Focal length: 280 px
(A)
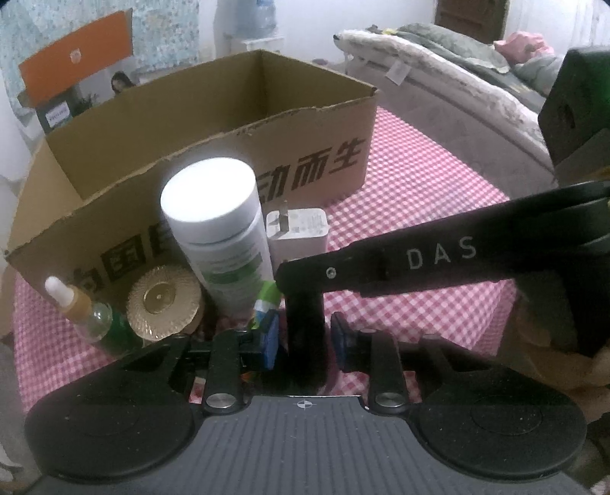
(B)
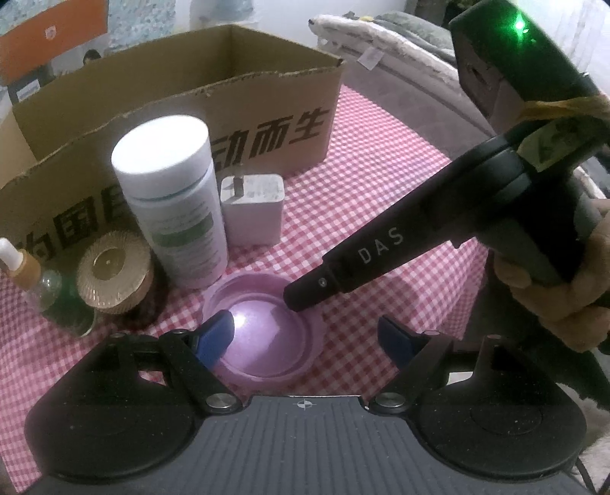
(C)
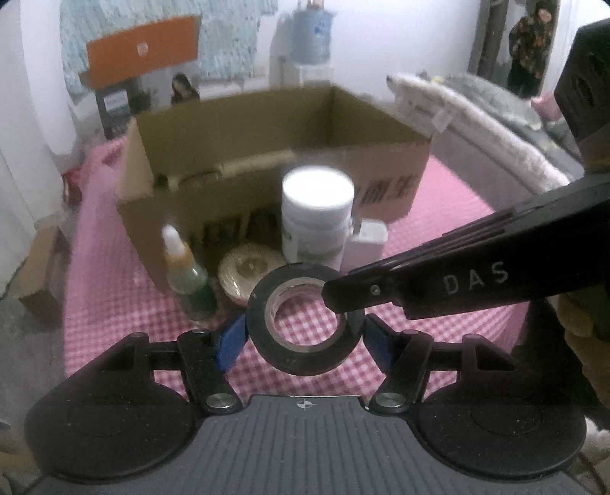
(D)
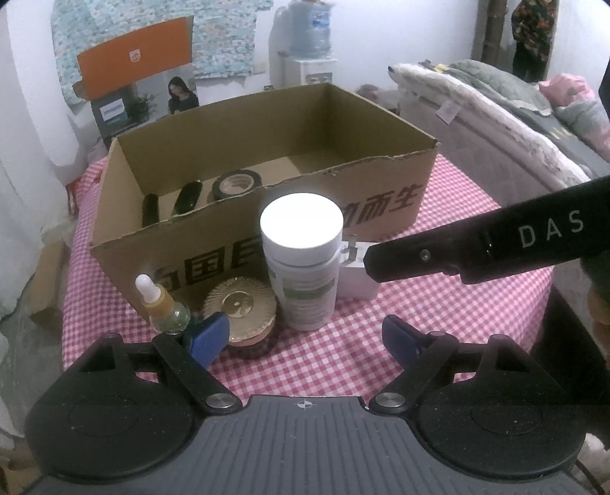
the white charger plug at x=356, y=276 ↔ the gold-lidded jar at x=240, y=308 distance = 9.6 centimeters
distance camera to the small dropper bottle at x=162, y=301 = 16.9 centimeters
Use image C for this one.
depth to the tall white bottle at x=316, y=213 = 18.8 centimeters
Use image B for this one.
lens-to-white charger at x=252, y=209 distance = 18.6 centimeters
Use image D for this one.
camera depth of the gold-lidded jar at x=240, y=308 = 20.3 centimeters
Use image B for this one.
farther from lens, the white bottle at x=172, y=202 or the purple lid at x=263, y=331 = The purple lid
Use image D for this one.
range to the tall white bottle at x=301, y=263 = 16.8 centimeters
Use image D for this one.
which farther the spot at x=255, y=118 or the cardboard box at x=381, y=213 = The spot at x=255, y=118
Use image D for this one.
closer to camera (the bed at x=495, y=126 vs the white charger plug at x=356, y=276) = The white charger plug
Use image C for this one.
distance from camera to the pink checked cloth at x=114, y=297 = 24.5 centimeters
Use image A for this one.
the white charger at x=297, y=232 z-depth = 19.7 centimeters
